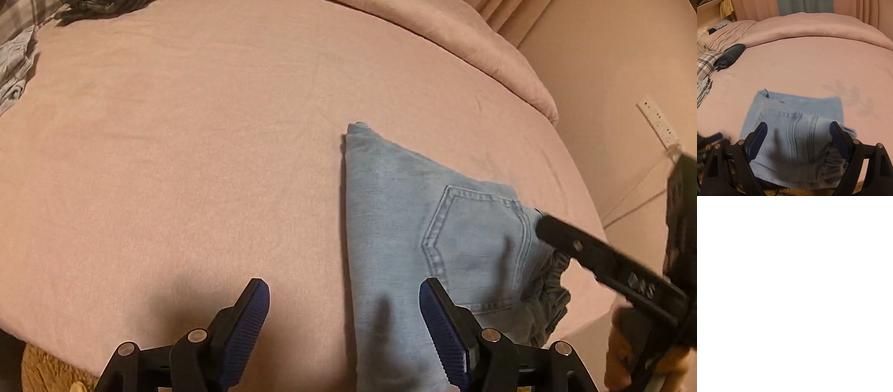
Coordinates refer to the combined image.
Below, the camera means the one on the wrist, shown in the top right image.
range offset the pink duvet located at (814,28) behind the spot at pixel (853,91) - 0.192 meters
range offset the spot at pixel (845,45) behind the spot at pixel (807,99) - 0.137 meters
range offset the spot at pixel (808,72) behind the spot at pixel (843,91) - 0.069 meters
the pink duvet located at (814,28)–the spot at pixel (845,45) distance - 0.197 meters
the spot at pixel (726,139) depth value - 0.206 meters
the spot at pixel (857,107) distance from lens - 0.187 meters
